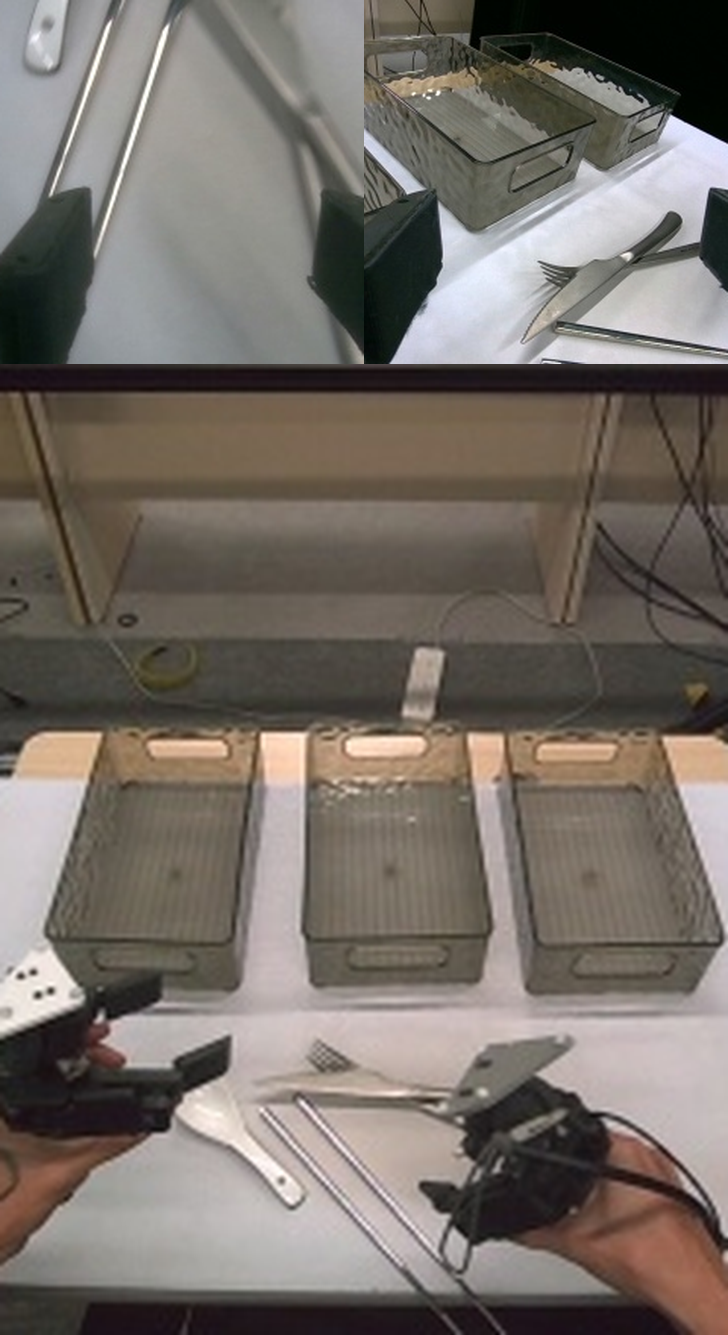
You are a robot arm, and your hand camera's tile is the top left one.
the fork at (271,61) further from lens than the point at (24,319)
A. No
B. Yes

B. Yes

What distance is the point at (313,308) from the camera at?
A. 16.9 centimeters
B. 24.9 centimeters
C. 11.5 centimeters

A. 16.9 centimeters

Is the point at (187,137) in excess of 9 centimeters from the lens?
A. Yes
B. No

A. Yes

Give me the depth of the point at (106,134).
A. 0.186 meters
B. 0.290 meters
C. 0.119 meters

A. 0.186 meters

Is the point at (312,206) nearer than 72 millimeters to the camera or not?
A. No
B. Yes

A. No

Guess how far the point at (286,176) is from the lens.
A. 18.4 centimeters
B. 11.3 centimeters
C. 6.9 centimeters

A. 18.4 centimeters

